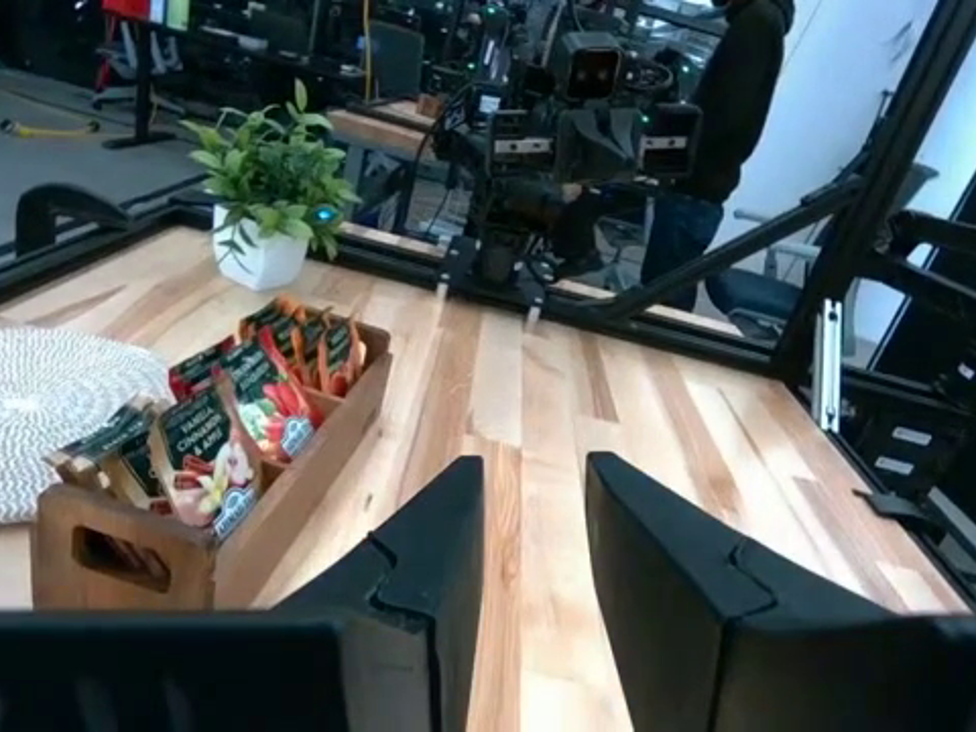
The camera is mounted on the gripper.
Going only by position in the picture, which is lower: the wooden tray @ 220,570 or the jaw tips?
the wooden tray @ 220,570
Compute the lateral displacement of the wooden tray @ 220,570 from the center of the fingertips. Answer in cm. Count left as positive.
+11.2
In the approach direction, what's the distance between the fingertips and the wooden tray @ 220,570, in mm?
117
